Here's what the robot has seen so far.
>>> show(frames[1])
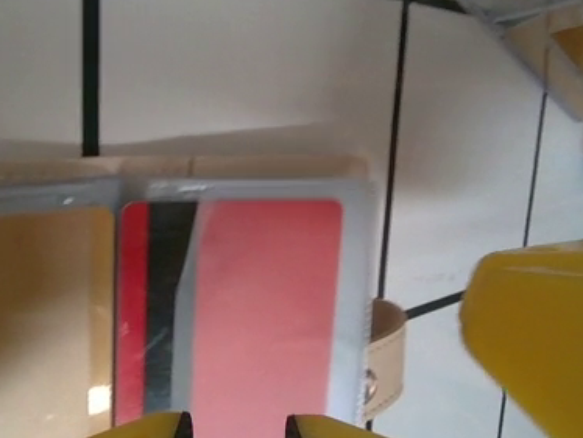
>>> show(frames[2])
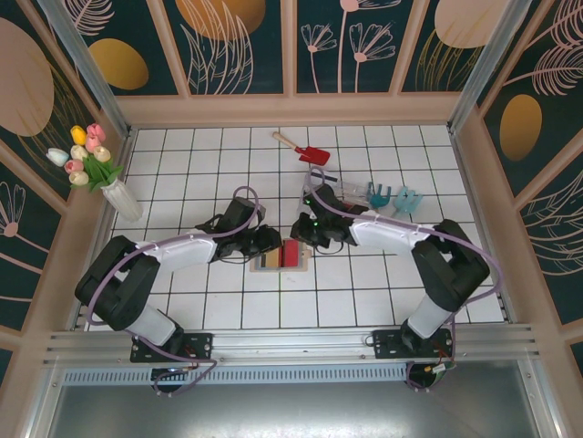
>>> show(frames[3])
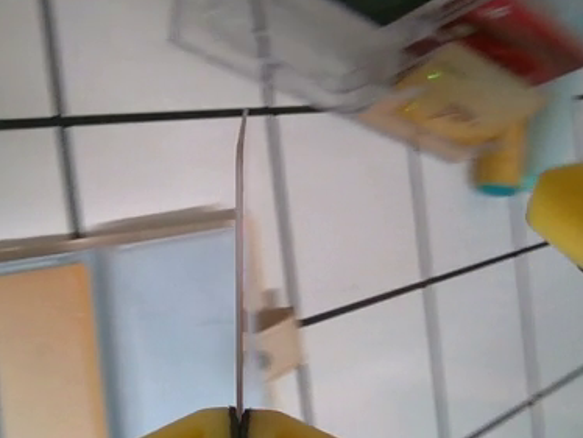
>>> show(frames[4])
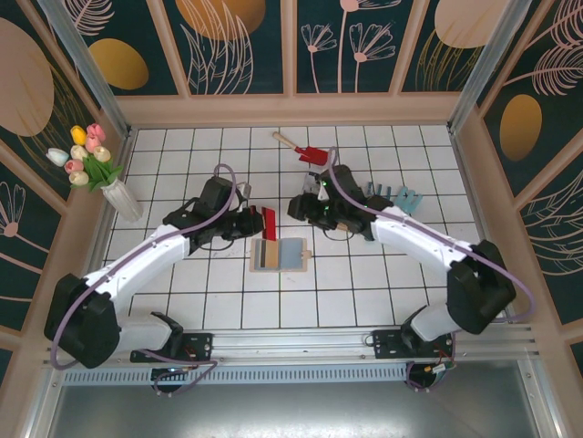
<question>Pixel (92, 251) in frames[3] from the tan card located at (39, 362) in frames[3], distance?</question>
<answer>About 0.04 m.</answer>
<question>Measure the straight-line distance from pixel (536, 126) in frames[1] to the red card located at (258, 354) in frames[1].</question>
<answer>About 0.17 m.</answer>
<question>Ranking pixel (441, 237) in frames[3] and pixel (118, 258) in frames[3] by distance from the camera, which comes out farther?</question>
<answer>Pixel (441, 237) in frames[3].</answer>
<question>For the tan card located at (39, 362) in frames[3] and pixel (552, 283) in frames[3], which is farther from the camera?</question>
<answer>Pixel (552, 283) in frames[3].</answer>
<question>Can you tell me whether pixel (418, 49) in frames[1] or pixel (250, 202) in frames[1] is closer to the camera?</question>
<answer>Pixel (250, 202) in frames[1].</answer>
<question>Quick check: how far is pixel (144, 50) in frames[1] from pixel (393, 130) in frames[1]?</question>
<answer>About 0.09 m.</answer>
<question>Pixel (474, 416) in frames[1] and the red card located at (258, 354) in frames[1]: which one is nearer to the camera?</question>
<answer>The red card located at (258, 354) in frames[1].</answer>
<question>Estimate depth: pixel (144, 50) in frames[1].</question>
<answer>About 0.12 m.</answer>
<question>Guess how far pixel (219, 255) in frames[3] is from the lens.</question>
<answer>About 0.25 m.</answer>
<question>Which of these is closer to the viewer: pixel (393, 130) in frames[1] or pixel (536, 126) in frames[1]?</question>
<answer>Pixel (393, 130) in frames[1].</answer>
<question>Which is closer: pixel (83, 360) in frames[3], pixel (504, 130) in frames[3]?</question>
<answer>Pixel (83, 360) in frames[3].</answer>
